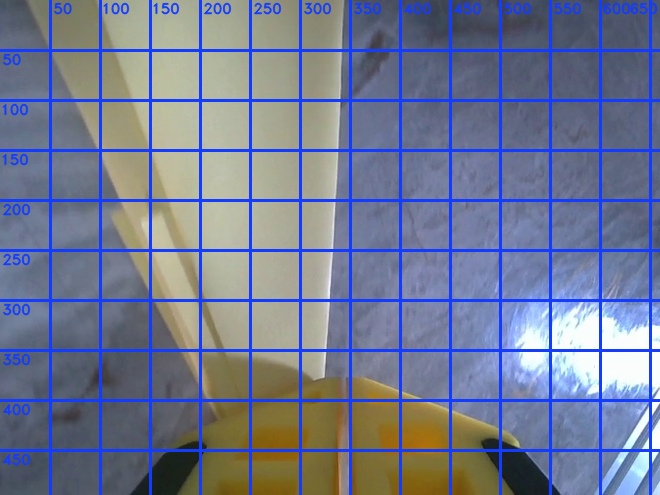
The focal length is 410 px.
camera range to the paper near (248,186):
3 inches.
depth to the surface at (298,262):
3 inches.
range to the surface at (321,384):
3 inches.
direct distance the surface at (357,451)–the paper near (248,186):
2 inches.
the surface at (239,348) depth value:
3 inches.
